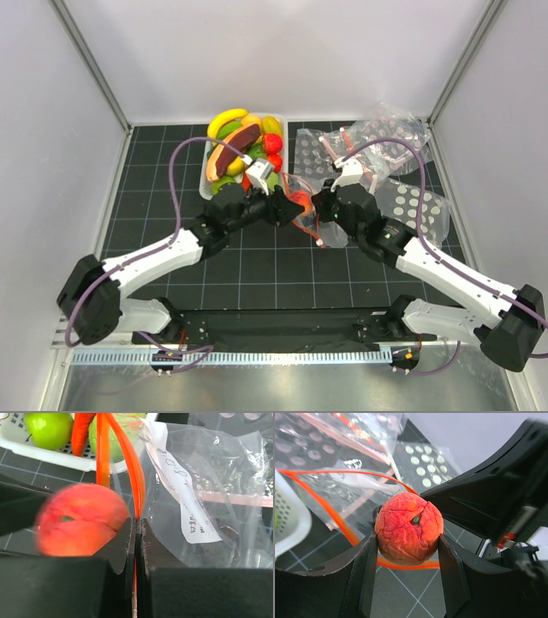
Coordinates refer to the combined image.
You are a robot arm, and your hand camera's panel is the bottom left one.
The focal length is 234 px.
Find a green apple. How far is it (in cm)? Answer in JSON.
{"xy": [48, 425], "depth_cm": 36.1}
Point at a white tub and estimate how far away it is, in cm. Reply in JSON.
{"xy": [44, 455], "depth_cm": 32.9}
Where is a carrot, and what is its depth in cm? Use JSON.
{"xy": [83, 413], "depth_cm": 34.2}
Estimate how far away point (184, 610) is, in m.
0.030
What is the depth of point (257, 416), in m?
0.366
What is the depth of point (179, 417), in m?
0.405
